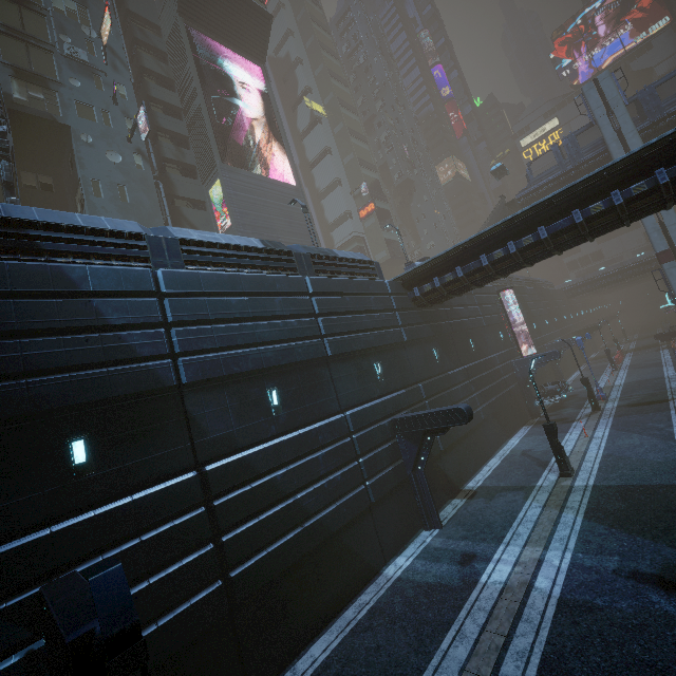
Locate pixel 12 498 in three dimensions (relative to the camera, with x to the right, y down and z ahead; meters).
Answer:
(-6.59, 3.23, 6.83)

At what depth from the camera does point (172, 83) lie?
1240 inches

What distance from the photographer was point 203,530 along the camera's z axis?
8820 millimetres

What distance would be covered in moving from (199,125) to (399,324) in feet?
84.1

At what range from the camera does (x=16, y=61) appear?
69.4ft

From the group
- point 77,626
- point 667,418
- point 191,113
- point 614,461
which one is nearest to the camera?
point 77,626

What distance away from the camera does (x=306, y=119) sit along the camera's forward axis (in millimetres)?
58969

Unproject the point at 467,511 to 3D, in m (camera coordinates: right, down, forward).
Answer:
(5.85, 7.85, 15.27)

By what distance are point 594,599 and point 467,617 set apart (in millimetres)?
3211

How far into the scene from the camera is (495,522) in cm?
1367

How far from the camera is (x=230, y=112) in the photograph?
44.3 meters

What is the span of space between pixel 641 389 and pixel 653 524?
21471mm

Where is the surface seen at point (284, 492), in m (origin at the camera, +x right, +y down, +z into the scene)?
(-1.69, 4.91, 10.73)

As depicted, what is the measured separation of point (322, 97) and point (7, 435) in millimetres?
69374

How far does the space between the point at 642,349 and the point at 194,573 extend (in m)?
60.2

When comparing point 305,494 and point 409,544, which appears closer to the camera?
point 305,494

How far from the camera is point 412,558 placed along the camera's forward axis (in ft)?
42.3

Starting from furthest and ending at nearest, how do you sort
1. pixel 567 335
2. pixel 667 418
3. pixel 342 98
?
1. pixel 342 98
2. pixel 567 335
3. pixel 667 418

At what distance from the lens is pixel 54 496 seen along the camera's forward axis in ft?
23.8

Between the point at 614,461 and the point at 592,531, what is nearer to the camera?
the point at 592,531

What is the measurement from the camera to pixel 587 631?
782 centimetres

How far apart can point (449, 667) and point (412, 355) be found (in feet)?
42.1

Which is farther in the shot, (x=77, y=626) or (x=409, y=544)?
(x=409, y=544)
